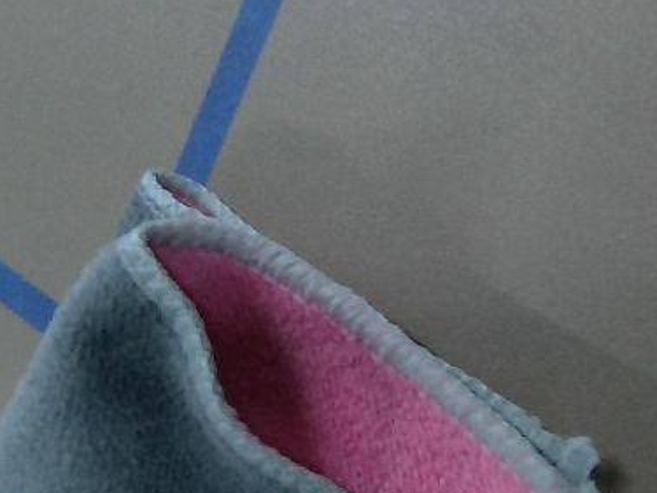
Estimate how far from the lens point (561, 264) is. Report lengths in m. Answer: 0.154 metres
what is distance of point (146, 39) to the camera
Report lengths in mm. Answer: 207 millimetres
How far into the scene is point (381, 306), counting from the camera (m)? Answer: 0.172 metres
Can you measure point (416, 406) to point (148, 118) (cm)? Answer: 10.0 centimetres
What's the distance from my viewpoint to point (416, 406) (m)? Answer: 0.159 metres
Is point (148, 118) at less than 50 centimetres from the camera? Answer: yes
